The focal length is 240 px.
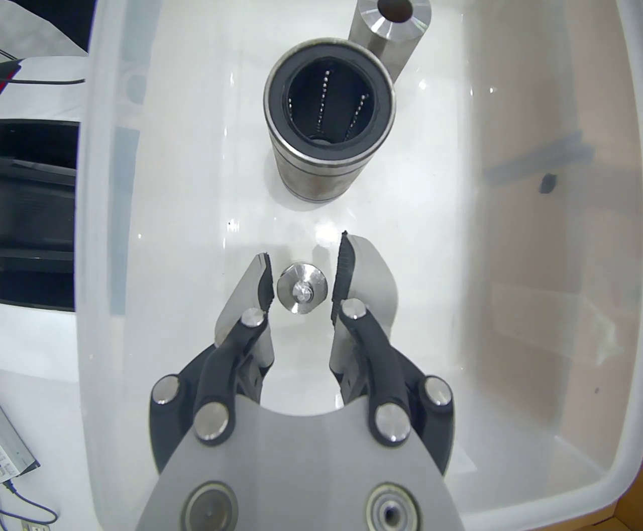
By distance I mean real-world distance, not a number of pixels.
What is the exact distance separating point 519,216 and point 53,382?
0.656 m

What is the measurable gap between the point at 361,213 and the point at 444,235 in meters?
0.062

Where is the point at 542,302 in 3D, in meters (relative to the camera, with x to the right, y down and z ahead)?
(0.116, 0.023, 0.113)

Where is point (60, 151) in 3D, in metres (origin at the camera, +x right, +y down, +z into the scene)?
(-0.498, -0.207, 0.435)

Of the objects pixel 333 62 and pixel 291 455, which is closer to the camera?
pixel 291 455

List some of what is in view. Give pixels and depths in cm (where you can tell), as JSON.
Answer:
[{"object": "silver bushing", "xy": [394, 26], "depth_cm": 10.7}, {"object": "black-lined linear bearing", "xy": [329, 120], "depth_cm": 12.3}, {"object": "bin wall", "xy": [99, 200]}]

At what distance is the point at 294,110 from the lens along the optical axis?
10.6 cm

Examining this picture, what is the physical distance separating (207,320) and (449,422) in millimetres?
144

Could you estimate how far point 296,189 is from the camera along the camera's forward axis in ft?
0.459

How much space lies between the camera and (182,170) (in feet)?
0.491

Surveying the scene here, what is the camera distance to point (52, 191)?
1.391 ft

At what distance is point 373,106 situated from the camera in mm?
90

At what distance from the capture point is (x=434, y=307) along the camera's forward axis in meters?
0.168

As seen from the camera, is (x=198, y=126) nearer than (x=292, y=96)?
No

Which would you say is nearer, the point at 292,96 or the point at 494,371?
the point at 292,96

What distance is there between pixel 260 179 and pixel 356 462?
0.487 ft

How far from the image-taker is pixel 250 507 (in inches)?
1.71

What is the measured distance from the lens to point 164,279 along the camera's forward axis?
156 mm
